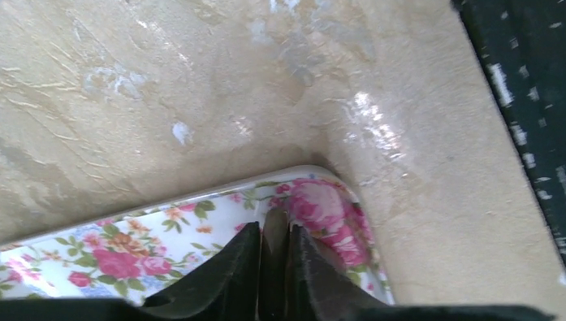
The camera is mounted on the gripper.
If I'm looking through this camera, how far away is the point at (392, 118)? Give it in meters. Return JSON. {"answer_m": 0.132}
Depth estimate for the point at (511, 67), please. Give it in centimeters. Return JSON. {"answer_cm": 11.5}
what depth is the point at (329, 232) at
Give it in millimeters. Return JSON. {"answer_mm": 162}
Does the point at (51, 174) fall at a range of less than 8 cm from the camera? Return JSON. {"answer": false}
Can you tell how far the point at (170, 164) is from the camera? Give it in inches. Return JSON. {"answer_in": 6.0}
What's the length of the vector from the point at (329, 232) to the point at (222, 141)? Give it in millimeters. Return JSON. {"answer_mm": 65}
